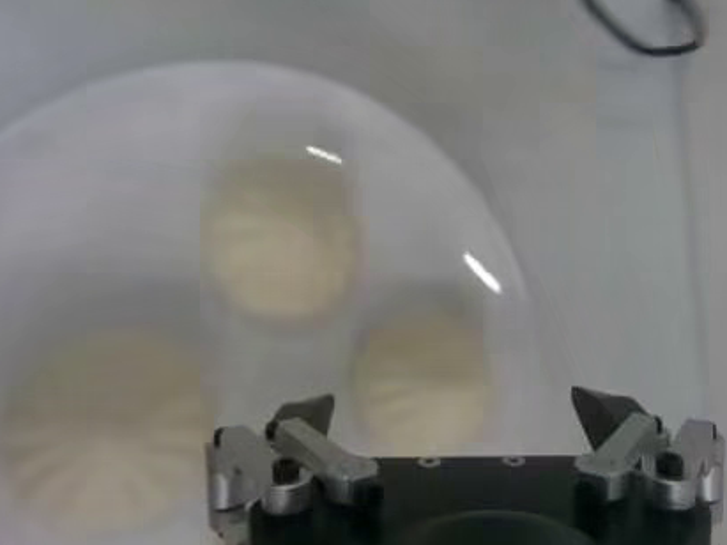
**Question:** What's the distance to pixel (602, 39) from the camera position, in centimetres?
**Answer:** 41.9 centimetres

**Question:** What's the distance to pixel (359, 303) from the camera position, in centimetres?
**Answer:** 31.7 centimetres

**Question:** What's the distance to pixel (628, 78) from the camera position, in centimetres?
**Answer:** 42.5 centimetres

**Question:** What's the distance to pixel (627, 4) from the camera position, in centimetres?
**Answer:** 43.2 centimetres

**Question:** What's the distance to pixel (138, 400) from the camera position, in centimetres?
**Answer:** 27.2 centimetres

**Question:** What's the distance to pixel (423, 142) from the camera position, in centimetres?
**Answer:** 33.1 centimetres

